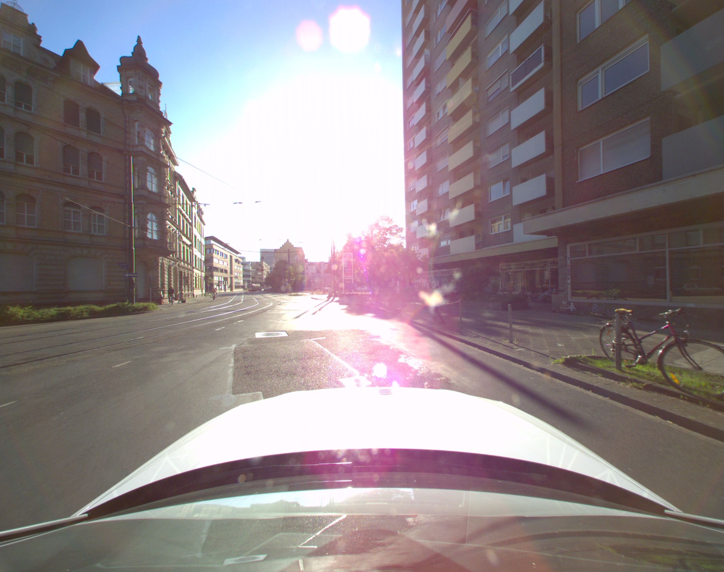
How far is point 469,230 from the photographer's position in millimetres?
27292

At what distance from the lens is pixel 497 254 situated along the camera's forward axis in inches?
797

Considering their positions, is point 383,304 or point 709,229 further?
point 383,304

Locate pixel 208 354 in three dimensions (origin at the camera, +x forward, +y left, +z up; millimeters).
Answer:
(6285, 3683, -1604)

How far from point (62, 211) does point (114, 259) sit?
4297 mm

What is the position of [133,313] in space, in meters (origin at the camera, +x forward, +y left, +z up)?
(18.18, 15.66, -1.95)

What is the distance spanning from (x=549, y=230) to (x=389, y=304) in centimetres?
1296

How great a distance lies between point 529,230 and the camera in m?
11.6

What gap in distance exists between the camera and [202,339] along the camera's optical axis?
7.86 metres

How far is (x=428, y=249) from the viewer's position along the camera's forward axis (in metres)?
30.7

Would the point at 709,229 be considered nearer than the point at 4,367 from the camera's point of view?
No

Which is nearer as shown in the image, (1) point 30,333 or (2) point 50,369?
(2) point 50,369

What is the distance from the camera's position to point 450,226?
26816mm

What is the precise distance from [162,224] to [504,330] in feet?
96.4

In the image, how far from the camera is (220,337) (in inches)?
323

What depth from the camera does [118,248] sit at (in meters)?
22.4

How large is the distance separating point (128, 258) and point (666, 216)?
32.8m

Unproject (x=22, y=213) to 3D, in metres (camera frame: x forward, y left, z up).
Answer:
(18.57, 23.62, 4.77)

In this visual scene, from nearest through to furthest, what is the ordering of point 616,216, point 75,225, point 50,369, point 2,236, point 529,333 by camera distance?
point 50,369, point 529,333, point 616,216, point 2,236, point 75,225

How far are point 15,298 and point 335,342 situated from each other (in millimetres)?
24949

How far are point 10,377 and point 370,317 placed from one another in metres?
11.1

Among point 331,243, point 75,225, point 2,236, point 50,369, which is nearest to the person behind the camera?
point 50,369

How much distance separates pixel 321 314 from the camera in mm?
15553
